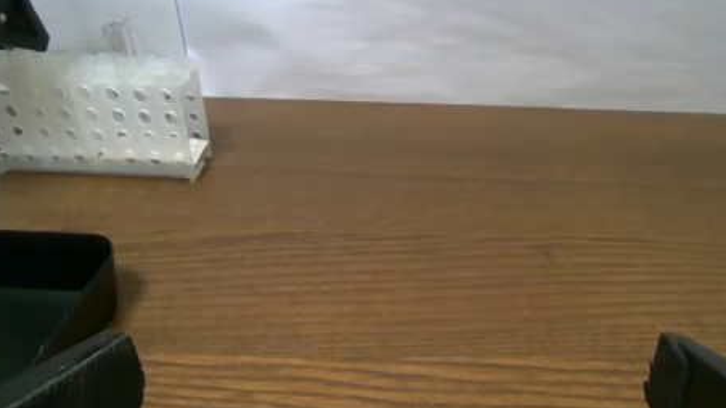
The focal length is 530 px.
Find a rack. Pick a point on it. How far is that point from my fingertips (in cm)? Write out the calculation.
Where the fingertips would meet: pixel (394, 364), depth: about 9.9 cm
Rack: pixel (82, 119), depth: about 43.3 cm
Ahead = object depth - fingertip depth = 43.3 - 9.9 = 33.4 cm
Right of the fingertips: about -25.7 cm
Down from the fingertips: about -9.9 cm
Total distance = sqrt(ahead^2 + right^2 + down^2) = sqrt(33.4^2 + (-25.7)^2 + (-9.9)^2) = 43.3 cm
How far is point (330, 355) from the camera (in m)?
0.309
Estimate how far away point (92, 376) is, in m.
0.084
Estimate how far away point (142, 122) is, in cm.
43.4
